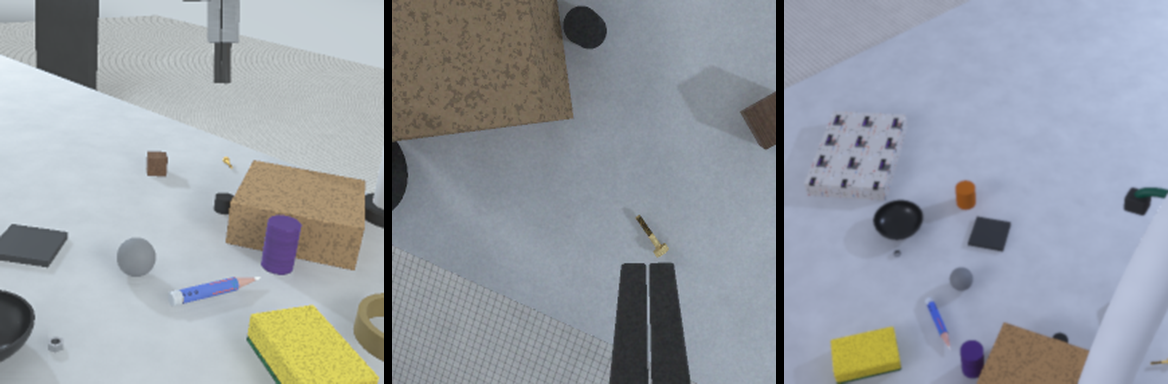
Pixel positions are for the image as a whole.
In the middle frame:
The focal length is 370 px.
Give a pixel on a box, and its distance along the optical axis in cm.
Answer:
[439, 13], 25.5 cm

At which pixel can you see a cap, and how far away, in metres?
(584, 27), 0.261 metres

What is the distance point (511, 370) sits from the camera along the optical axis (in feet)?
3.757

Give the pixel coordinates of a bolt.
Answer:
(652, 236)

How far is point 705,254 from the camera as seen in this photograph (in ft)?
0.955

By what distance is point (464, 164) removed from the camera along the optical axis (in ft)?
1.118

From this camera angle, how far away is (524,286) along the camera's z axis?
1.143 ft

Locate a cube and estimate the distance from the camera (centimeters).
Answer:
(772,120), 22.7 centimeters

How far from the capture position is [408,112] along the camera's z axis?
0.914ft

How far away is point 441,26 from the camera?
257 millimetres
